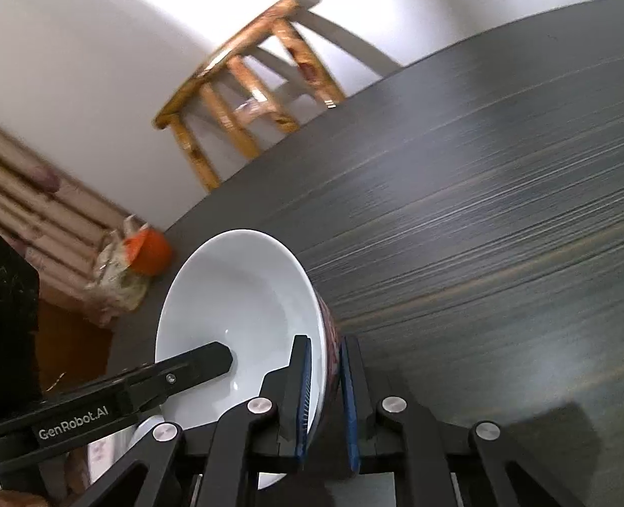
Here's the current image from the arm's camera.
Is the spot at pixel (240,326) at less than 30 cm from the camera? yes
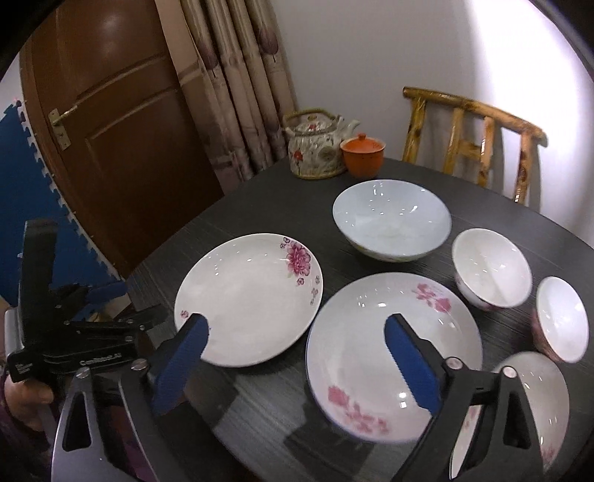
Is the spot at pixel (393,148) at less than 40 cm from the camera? no
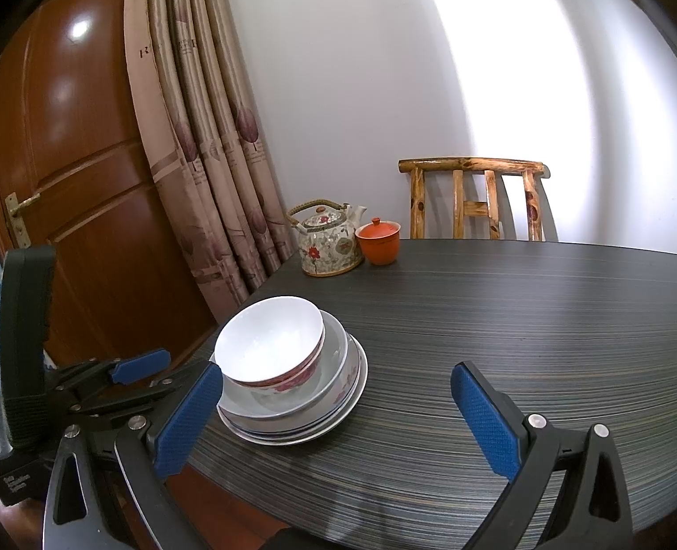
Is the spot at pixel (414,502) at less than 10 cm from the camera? no
